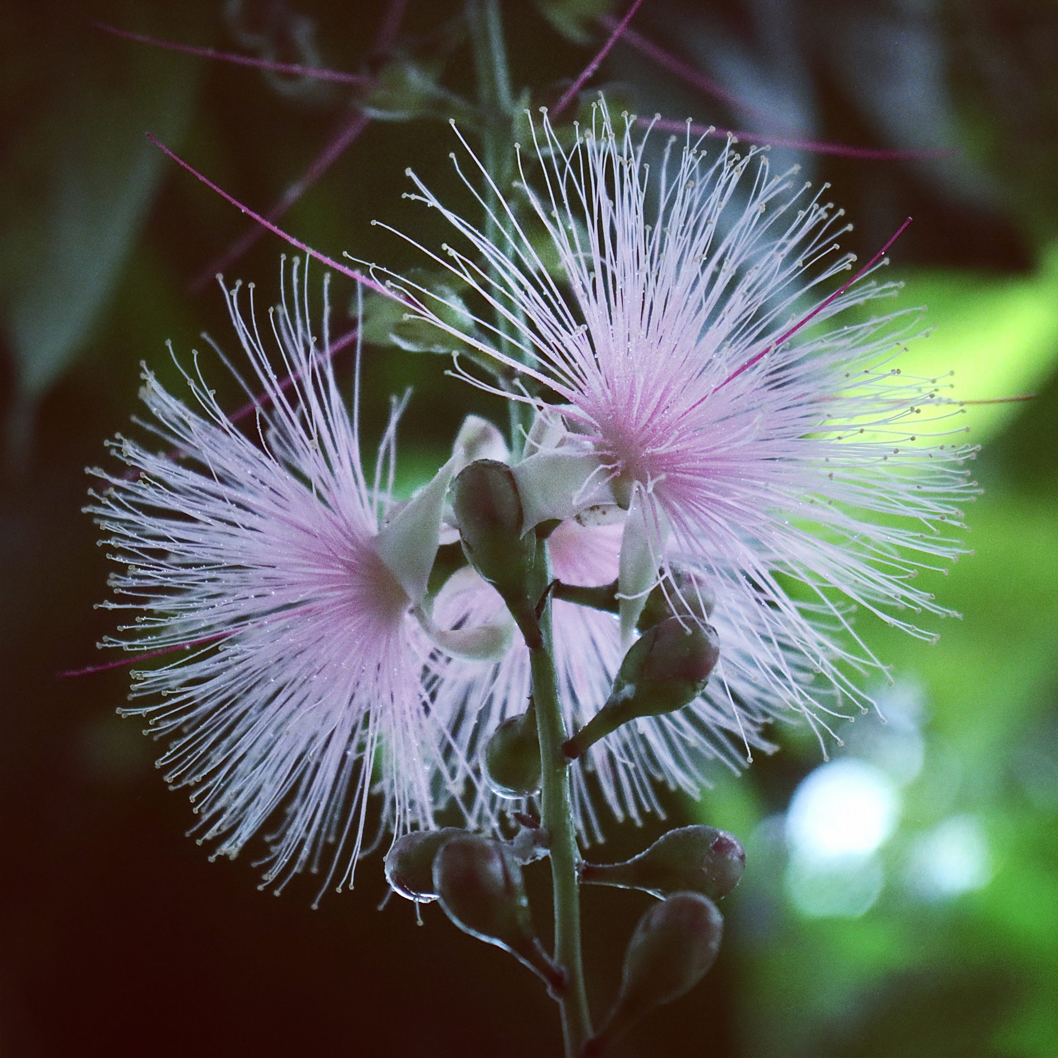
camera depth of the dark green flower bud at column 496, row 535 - 16.1 cm
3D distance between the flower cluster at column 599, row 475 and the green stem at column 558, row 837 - 3.3 cm
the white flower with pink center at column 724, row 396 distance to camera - 17.2 cm
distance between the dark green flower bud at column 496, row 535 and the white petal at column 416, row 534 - 1.3 cm
